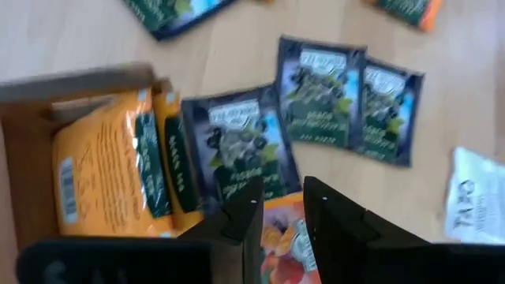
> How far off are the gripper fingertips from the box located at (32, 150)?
around 11.3 centimetres
